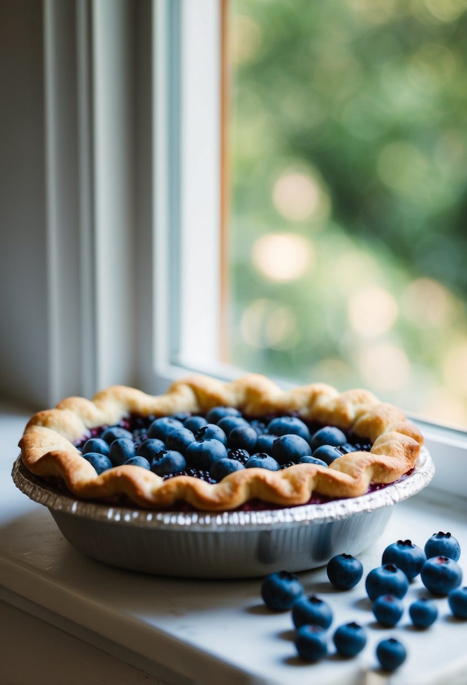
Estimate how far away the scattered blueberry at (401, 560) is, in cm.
78.8
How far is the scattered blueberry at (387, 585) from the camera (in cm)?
76.4
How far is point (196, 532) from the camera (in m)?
0.775
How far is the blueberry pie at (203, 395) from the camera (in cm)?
82.9
